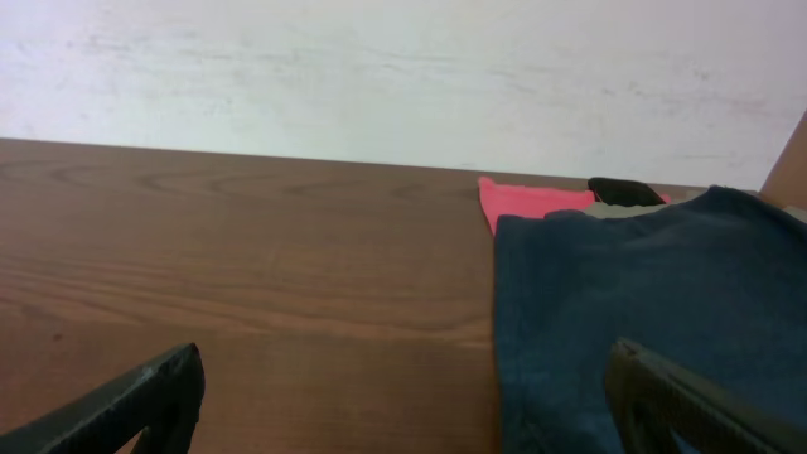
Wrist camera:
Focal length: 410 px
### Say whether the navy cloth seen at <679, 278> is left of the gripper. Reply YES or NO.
NO

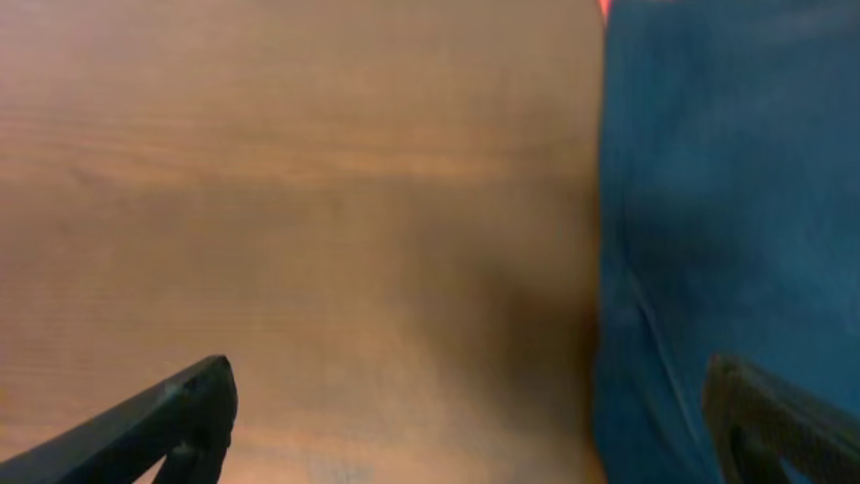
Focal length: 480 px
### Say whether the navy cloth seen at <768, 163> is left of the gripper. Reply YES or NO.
NO

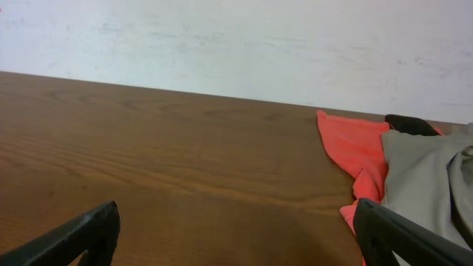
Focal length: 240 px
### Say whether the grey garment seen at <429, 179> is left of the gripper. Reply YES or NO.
NO

